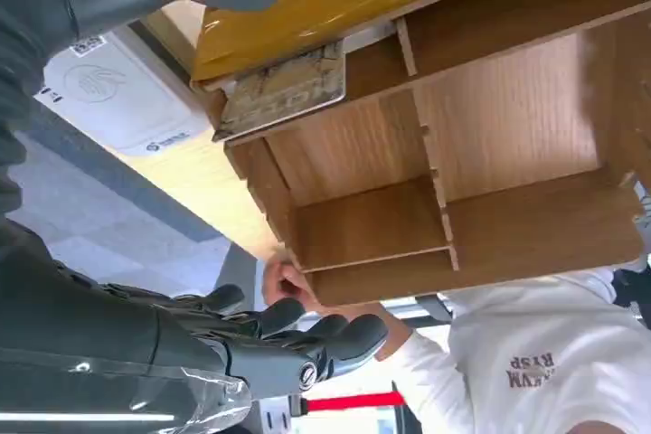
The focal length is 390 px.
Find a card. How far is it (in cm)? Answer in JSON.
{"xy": [287, 88], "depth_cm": 15.8}
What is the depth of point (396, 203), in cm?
26.4
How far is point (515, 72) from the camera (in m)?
0.211
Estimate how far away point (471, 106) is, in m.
0.227
